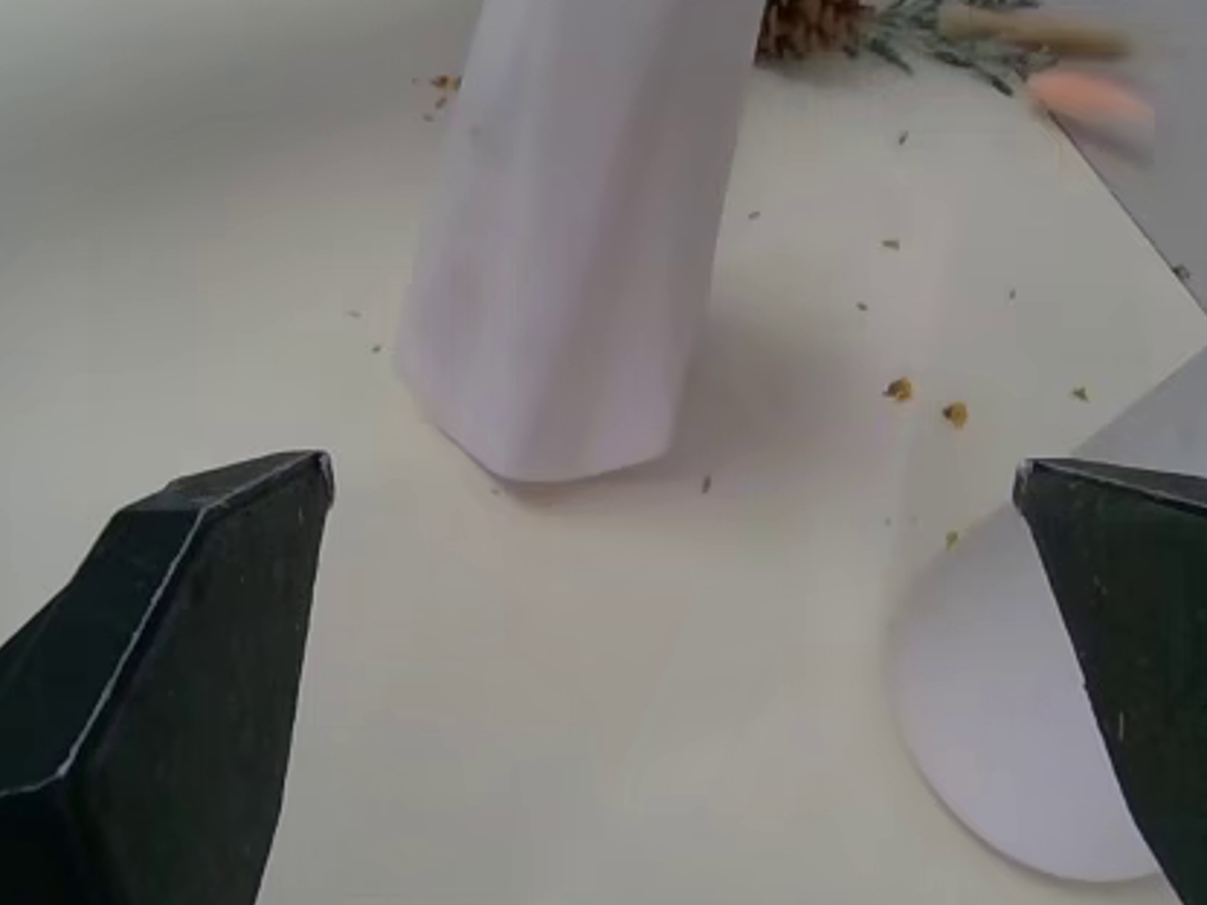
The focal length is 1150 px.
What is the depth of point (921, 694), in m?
0.26
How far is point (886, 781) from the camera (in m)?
0.26
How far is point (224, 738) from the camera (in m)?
0.07
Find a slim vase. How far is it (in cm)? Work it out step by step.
Position in the image: (575, 149)
Endpoints: (451, 119), (725, 183)
Apparent size = sqrt((725 - 451)^2 + (183 - 119)^2) = 281 px
True size: about 5.5 cm
Distance from the camera = focal length * true size / apparent size = 1150 * 5.5 / 281 = 22.5 cm
